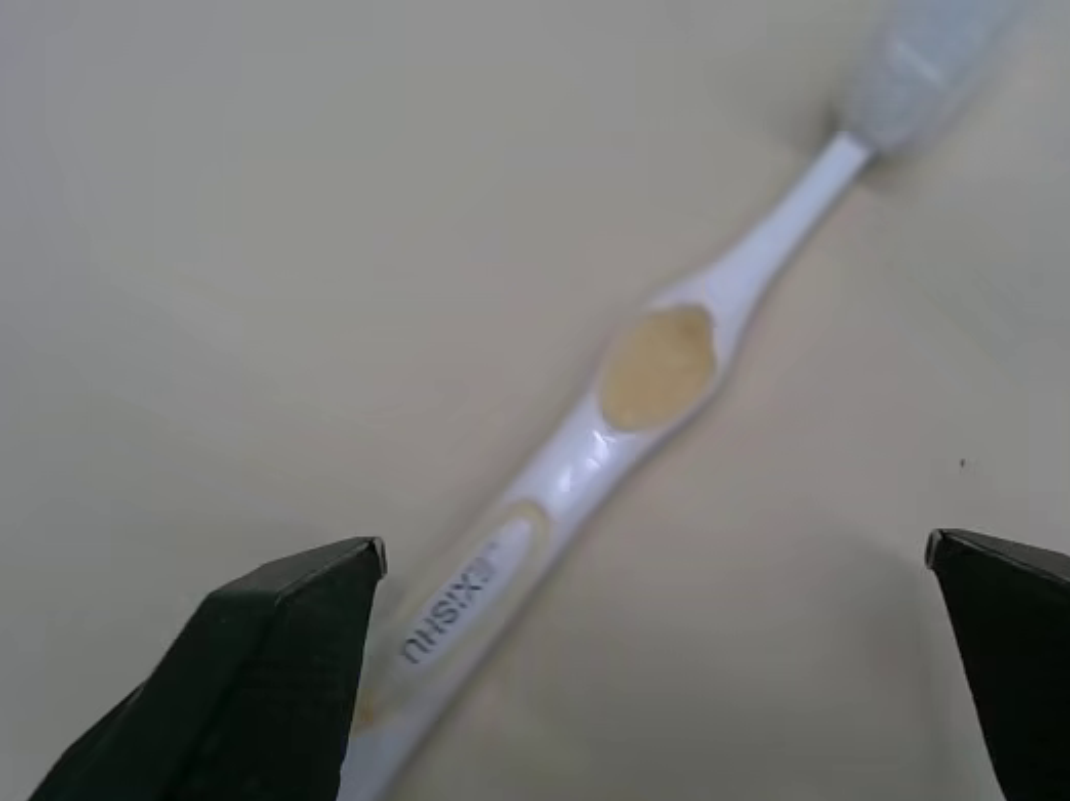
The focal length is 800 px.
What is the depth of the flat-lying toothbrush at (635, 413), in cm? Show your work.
Real size: about 1.4 cm
Opposite edges: (594, 379), (667, 439)
Size in pixels = sqrt((667 - 594)^2 + (439 - 379)^2) = 94 px
Distance = focal length * real size / size in pixels = 800 * 1.4 / 94 = 11.9 cm
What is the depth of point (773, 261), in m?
0.120
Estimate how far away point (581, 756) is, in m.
0.106
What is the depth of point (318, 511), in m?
0.117
